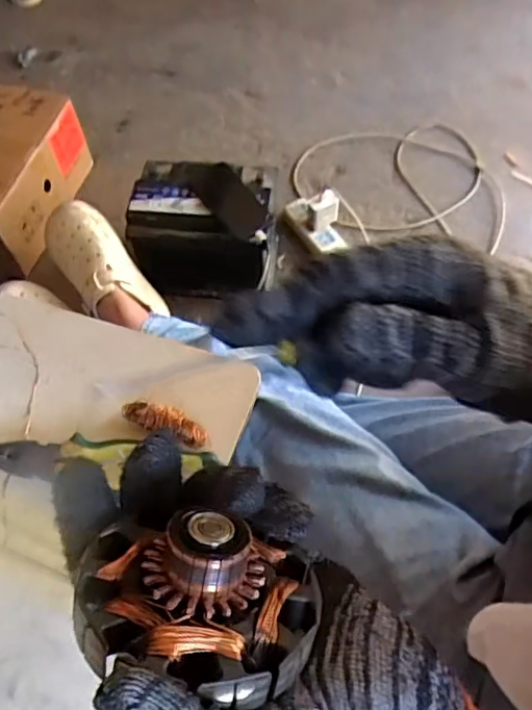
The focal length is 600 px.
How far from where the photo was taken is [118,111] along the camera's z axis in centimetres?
130.3

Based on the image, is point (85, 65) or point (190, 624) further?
point (85, 65)

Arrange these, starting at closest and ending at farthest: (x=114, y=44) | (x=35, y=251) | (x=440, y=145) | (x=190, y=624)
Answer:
(x=190, y=624) → (x=35, y=251) → (x=440, y=145) → (x=114, y=44)

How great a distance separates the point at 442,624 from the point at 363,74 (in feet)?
4.266

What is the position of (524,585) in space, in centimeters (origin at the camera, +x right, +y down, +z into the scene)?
(18.3, 16.4, 42.5)

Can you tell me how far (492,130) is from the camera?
126.7 cm

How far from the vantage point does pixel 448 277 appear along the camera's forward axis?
0.742 feet

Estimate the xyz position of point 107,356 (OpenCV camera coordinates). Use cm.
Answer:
(-14.3, 0.2, 54.4)

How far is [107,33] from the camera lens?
1.441 m

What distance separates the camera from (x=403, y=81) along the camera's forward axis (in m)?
1.410

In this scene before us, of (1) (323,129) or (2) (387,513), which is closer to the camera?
(2) (387,513)

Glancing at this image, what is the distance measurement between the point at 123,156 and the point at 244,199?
0.425 m

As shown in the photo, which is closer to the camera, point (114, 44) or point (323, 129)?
point (323, 129)

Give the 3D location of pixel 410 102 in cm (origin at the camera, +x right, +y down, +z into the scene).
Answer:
(32.1, -56.0, 136.6)

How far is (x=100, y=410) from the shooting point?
52.2 centimetres

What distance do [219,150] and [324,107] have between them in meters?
0.240

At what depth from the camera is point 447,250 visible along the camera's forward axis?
9.00 inches

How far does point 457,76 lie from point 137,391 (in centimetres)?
124.6

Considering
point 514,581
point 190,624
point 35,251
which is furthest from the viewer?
point 35,251

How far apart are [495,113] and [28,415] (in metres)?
1.193

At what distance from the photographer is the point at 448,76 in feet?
4.655

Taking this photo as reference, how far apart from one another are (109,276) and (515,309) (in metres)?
0.766

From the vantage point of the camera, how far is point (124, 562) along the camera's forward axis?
0.192 meters
